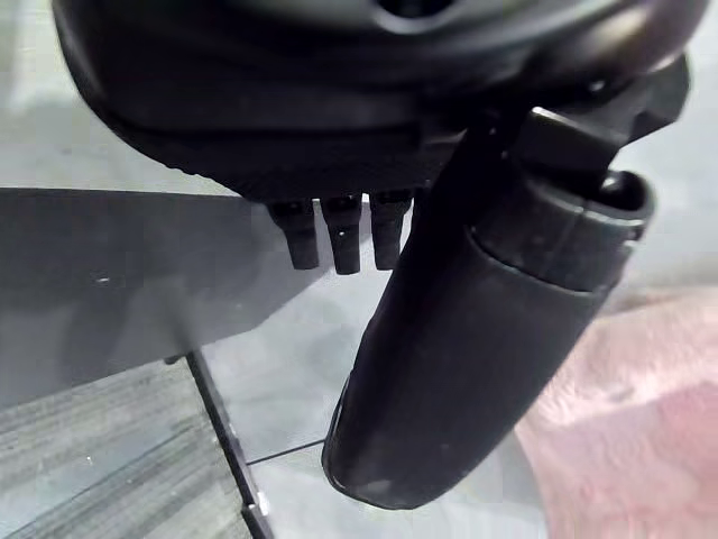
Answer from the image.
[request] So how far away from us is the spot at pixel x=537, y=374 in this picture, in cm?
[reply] ~6.2 cm.
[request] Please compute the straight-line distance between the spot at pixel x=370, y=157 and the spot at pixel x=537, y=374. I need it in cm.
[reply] ~5.0 cm.
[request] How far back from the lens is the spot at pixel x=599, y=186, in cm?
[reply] ~4.8 cm.
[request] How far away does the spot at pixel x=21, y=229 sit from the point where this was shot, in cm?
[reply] ~13.8 cm.
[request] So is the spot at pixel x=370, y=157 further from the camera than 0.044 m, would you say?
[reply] Yes.
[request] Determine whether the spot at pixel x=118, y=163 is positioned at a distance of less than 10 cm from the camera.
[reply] No.
